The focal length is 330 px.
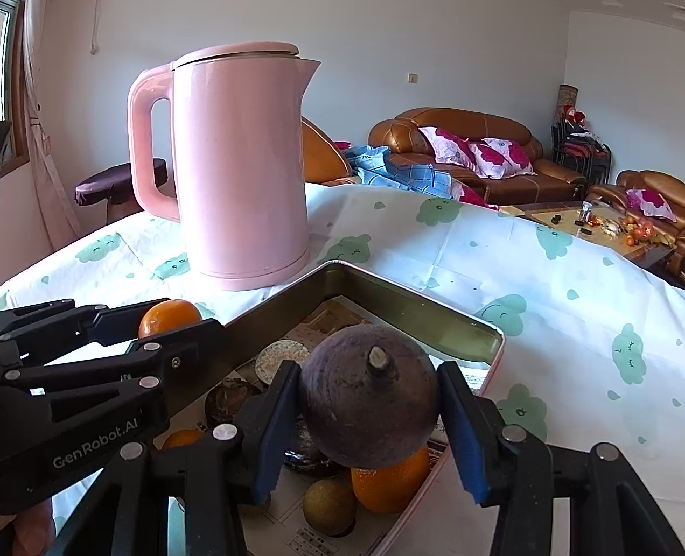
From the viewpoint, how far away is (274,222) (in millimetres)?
303

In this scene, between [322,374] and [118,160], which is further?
[118,160]

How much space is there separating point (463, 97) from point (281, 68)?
3145 mm

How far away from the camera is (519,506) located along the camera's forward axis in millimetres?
46

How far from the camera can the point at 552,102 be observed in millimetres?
3149

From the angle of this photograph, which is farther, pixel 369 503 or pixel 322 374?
pixel 369 503

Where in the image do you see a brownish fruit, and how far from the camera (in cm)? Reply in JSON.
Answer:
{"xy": [329, 507], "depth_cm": 12.5}

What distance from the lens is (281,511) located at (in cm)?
14.1

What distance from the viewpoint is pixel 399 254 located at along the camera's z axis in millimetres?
346

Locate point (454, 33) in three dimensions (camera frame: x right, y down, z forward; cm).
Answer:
(98.2, -227.5, 230.2)

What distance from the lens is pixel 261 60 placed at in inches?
8.69

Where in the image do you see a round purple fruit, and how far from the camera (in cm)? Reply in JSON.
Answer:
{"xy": [370, 405], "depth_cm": 9.0}

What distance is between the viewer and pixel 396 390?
9.2cm

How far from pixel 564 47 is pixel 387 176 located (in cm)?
401.5

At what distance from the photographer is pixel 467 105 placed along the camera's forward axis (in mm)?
2745

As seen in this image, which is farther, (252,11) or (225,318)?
(252,11)

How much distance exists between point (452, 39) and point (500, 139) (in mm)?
1068

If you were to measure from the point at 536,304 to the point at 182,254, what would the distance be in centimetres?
40.0

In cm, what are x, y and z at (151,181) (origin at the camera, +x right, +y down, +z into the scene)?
(-21.1, -10.6, 30.8)
